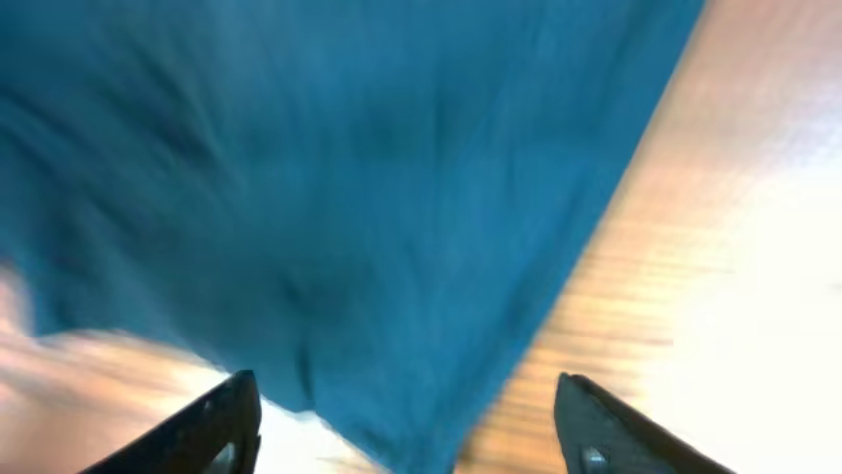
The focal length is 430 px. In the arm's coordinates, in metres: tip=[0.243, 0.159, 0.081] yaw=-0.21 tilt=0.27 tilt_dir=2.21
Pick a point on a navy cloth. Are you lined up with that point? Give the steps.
Navy cloth: pixel (311, 173)
Spot straight below the gripper: (461, 265)
Error right in the image ≈ -0.066 m
Error up in the image ≈ 0.037 m
Image right, in the arm's axes = (cos(yaw), sin(yaw)) = (cos(-0.21), sin(-0.21)) = (0.978, -0.208)
Image up, in the arm's axes = (-sin(yaw), cos(yaw)) = (0.208, 0.978)
Move = error right × image right + error up × image up = -0.066 × (0.978, -0.208) + 0.037 × (0.208, 0.978) = (-0.057, 0.050) m
New position = tip + move = (0.243, 0.159) + (-0.057, 0.050) = (0.186, 0.209) m
Distance to move = √((-0.057)² + 0.050²) = 0.076 m
Lined up (within 0.02 m)? 0.076 ≥ 0.02, so no
